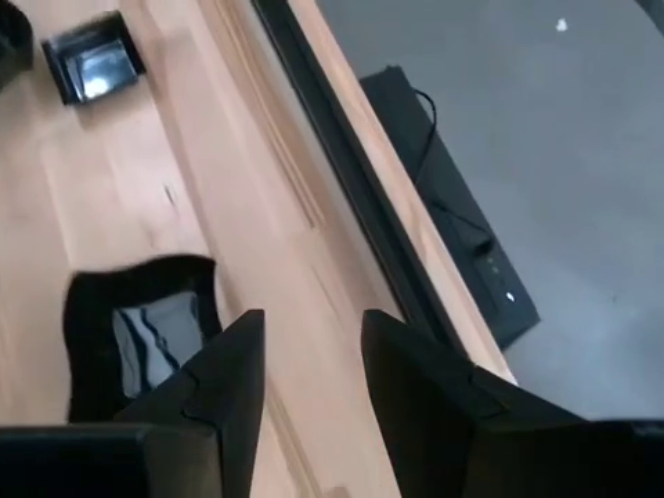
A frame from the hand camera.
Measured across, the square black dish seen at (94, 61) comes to 6.1 centimetres.
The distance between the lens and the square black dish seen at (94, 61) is 31.9 centimetres.
